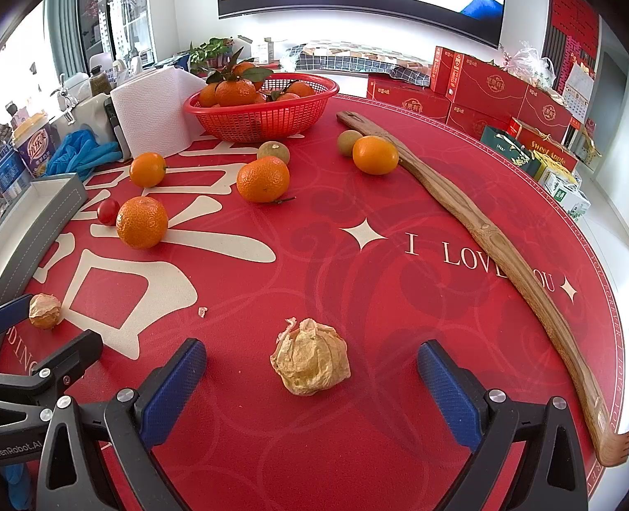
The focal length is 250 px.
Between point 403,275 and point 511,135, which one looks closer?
point 403,275

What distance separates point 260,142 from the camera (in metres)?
0.236

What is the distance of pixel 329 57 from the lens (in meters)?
1.103

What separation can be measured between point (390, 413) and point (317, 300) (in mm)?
67

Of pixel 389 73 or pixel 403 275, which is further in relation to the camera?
pixel 389 73

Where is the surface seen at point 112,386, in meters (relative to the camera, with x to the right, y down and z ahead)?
(-0.109, 0.069, 0.090)

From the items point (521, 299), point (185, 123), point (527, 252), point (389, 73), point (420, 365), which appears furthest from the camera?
point (389, 73)

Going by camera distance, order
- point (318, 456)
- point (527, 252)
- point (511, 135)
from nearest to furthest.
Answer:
point (318, 456), point (527, 252), point (511, 135)

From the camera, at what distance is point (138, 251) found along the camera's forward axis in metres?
0.149

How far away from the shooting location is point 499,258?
0.466 feet

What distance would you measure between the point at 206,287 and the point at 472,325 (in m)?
0.152

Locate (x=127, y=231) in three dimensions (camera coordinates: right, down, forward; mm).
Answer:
(-118, -17, 130)

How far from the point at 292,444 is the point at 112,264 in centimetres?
16.5

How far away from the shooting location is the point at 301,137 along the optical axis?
24.8 cm

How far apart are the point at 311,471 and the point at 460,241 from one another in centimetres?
16.6

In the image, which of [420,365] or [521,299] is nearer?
[420,365]

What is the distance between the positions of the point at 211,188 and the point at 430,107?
50.72 inches

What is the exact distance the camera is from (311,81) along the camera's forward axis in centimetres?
26.8

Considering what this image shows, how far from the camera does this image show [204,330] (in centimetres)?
11.7

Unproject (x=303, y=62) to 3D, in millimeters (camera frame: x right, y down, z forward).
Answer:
(-55, -1091, 1131)

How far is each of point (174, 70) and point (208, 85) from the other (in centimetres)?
5.0

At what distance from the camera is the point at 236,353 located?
11.0 cm

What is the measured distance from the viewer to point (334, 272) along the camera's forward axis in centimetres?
14.1
